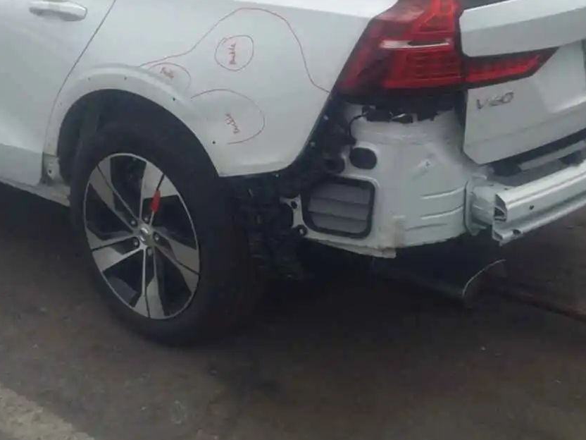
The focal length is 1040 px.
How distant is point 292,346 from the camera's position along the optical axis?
12.3 ft

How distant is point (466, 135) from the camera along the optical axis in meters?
2.98

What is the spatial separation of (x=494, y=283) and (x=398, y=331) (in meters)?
0.39

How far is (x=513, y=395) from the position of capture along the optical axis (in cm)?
341

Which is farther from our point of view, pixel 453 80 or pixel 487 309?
pixel 487 309

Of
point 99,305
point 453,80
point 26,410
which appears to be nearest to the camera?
point 453,80

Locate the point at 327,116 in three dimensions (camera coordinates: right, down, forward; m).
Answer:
(0.10, -0.29, 2.96)

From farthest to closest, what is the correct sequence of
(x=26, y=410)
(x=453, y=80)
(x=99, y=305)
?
(x=99, y=305)
(x=26, y=410)
(x=453, y=80)

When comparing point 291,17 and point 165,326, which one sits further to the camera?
point 165,326

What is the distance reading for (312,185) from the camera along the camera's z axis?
3077 millimetres

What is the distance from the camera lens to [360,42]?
9.39 feet

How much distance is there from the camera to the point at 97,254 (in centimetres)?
380

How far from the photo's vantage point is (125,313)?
3.79 m

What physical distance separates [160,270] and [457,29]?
1.35 m

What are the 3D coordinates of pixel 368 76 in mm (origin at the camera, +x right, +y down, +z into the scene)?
(210, -397, 2865)

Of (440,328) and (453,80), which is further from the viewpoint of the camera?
(440,328)

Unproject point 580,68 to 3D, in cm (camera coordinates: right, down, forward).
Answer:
(93, -49, 333)

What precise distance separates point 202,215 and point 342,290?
3.25ft

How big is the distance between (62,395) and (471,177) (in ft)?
4.96

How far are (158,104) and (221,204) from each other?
383mm

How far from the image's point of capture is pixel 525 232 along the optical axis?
123 inches

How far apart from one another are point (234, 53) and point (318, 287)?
4.31 feet

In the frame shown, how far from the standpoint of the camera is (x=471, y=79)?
2.93m
